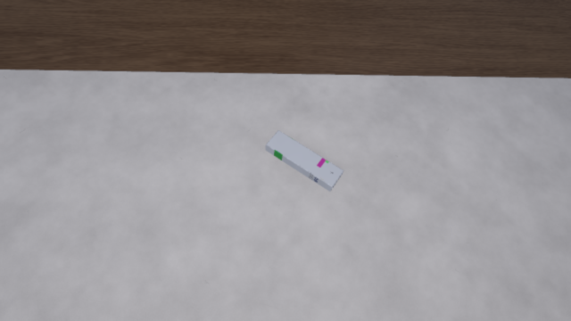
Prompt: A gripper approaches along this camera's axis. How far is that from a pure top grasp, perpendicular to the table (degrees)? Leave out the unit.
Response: 30

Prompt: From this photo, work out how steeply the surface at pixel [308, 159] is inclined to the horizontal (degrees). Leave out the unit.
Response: 0

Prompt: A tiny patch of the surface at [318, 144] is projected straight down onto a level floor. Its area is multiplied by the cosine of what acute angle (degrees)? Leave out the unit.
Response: 0

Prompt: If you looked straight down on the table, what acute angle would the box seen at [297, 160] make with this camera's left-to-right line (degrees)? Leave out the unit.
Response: 34

